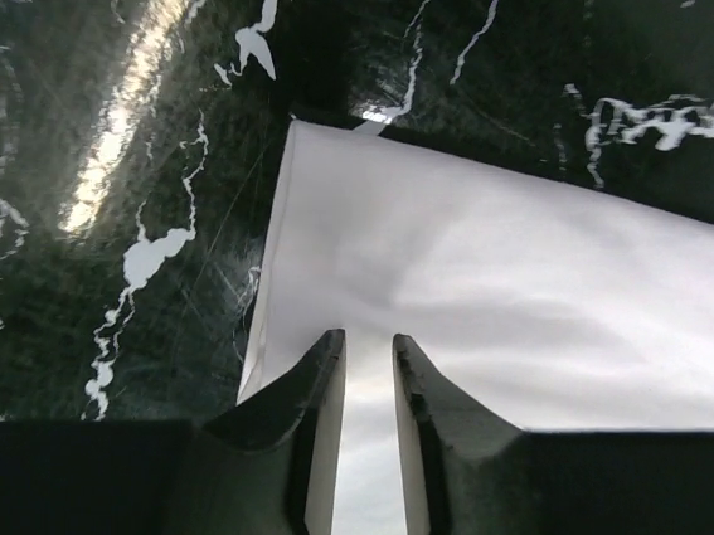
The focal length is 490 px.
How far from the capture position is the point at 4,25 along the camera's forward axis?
118 millimetres

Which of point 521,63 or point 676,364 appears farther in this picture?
point 676,364

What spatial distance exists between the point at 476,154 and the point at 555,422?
0.13 meters

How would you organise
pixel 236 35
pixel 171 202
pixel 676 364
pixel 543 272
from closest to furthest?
1. pixel 236 35
2. pixel 171 202
3. pixel 543 272
4. pixel 676 364

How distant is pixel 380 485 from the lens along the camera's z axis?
0.755 feet

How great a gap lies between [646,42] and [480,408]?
0.401ft

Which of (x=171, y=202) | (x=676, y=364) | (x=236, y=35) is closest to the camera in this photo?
(x=236, y=35)

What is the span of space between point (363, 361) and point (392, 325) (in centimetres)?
1.9

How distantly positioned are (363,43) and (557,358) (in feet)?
0.45

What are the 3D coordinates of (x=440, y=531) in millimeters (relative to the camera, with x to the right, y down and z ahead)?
(10, 33, 60)

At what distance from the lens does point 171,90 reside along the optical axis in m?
0.13

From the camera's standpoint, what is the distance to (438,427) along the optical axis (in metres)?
0.08

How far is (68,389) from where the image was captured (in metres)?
0.18

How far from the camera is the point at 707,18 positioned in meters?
0.14

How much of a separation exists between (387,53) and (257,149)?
0.145 feet

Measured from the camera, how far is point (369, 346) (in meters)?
0.18

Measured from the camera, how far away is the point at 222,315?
0.554 ft

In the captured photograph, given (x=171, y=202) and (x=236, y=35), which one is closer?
(x=236, y=35)

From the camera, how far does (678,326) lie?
19.3cm

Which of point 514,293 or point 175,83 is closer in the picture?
point 175,83

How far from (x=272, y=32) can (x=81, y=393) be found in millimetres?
141

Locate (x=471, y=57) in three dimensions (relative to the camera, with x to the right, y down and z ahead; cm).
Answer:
(3.2, -5.8, 13.6)

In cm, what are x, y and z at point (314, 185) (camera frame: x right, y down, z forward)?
(-1.3, -2.4, 14.8)
